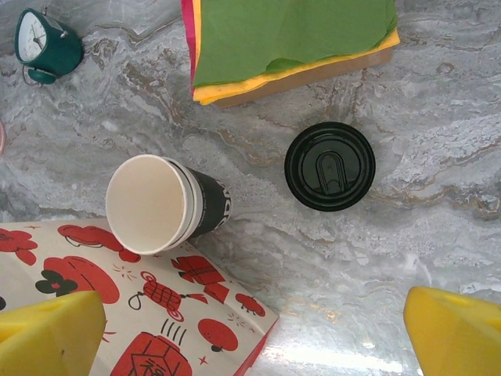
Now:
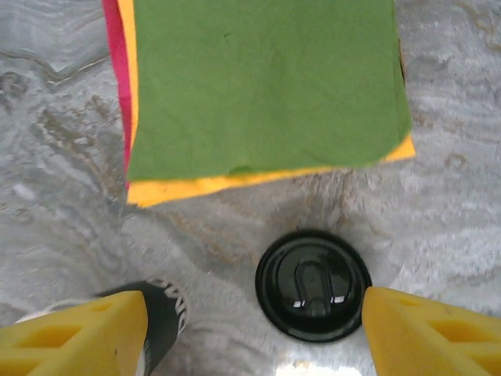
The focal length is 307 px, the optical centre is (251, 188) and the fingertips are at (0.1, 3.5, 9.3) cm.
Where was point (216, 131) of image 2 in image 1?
[256, 47]
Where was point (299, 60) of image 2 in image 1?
out of view
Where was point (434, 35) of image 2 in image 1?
out of view
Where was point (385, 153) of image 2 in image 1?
[377, 43]
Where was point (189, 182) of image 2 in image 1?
[237, 84]
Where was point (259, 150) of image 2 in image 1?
[287, 50]
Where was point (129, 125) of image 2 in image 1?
[194, 54]
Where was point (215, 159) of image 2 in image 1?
[255, 64]
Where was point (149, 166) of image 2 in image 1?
[209, 76]
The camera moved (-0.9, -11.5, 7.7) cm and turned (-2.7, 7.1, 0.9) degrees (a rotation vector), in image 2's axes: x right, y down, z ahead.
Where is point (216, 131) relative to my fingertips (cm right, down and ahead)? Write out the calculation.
In image 1: (256, 47)
Lens distortion: small
Without the rotation = (256, 47) rotated by (2.7, -7.1, -0.9) degrees = (215, 28)
Parallax in y = 28 - 131 = -103 px
Pixels from centre = 28 - 188 = -160 px
Depth = (focal length * move down - pixels from centre * move ahead) / parallax = (307 * (-11.5) - (-160) * 7.7) / (-103) = (-3530.5 - (-1232)) / (-103) = -2298.5 / (-103) = 22.3 cm
Right of the camera = (x - centre x) * depth / focal length = (216 - 251) * 22.3 / 307 = -2.5 cm
Down from the camera = (y - centre y) * depth / focal length = (131 - 188) * 22.3 / 307 = -4.1 cm
From the fingertips = (right, down, depth) - fingertips = (-2.5, -4.1, 22.3) - (0.1, 3.5, 9.3) = (-2.6, -7.6, 13.0) cm
Between the fingers? no
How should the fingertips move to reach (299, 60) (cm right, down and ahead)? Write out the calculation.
In image 1: out of view, so can't triangulate
Depth by eye: about 20.7 cm
Right of the camera = (x - centre x) * depth / focal length = (299 - 251) * 20.7 / 307 = 3.2 cm
Down from the camera = (y - centre y) * depth / focal length = (60 - 188) * 20.7 / 307 = -8.6 cm
From the fingertips = (right, down, depth) - fingertips = (3.2, -8.6, 20.7) - (0.1, 3.5, 9.3) = (3.1, -12.1, 11.4) cm
Between the fingers? no
